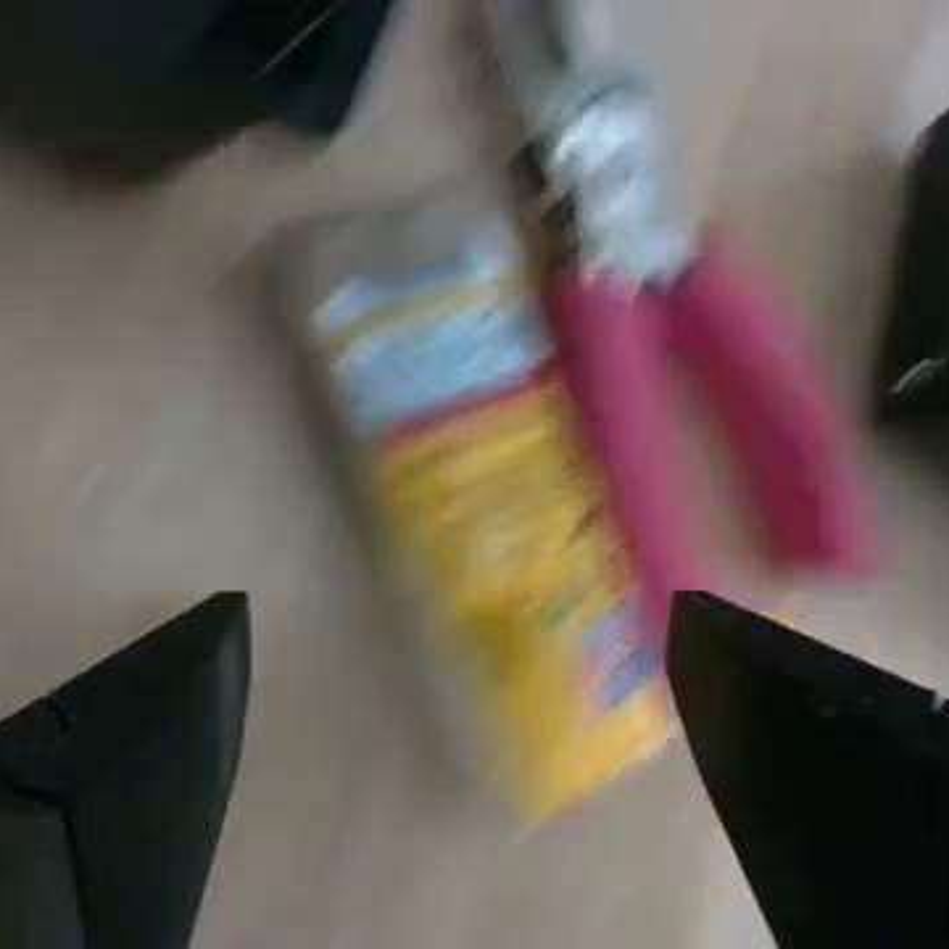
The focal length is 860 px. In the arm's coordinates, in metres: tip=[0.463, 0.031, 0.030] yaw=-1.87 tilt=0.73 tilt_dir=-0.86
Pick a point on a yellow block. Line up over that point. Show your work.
Yellow block: pixel (491, 515)
Going straight down, the gripper lands at: (367, 635)
Error right in the image ≈ 0.011 m
Error up in the image ≈ 0.017 m
Image right, in the arm's axes = (cos(yaw), sin(yaw)) = (cos(-1.87), sin(-1.87)) = (-0.295, -0.956)
Image up, in the arm's axes = (-sin(yaw), cos(yaw)) = (0.956, -0.295)
Move = error right × image right + error up × image up = 0.011 × (-0.295, -0.956) + 0.017 × (0.956, -0.295) = (0.013, -0.016) m
Goal = tip + move = (0.463, 0.031) + (0.013, -0.016) = (0.476, 0.015) m
Length of the move = √(0.013² + (-0.016)²) = 0.021 m
Lined up before moving (within 0.02 m)? 0.021 ≥ 0.02, so no
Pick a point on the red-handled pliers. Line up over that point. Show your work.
Red-handled pliers: pixel (763, 396)
Going straight down, the gripper lands at: (367, 635)
Error right in the image ≈ 0.076 m
Error up in the image ≈ 0.046 m
Image right, in the arm's axes = (cos(yaw), sin(yaw)) = (cos(-1.87), sin(-1.87)) = (-0.295, -0.956)
Image up, in the arm's axes = (-sin(yaw), cos(yaw)) = (0.956, -0.295)
Move = error right × image right + error up × image up = 0.076 × (-0.295, -0.956) + 0.046 × (0.956, -0.295) = (0.022, -0.086) m
Goal = tip + move = (0.463, 0.031) + (0.022, -0.086) = (0.485, -0.055) m
Length of the move = √(0.022² + (-0.086)²) = 0.089 m
Lined up before moving (within 0.02 m)? 0.089 ≥ 0.02, so no
